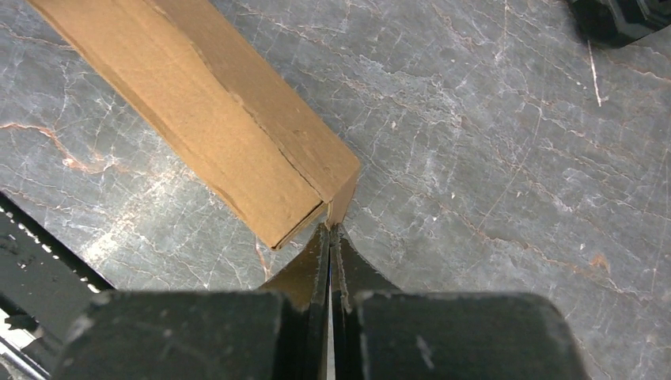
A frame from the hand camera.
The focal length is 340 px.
The along-axis distance from the fingertips to the cardboard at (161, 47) works out to seven centimetres.
To line the gripper up with the cardboard, it needs to move eight centimetres left.
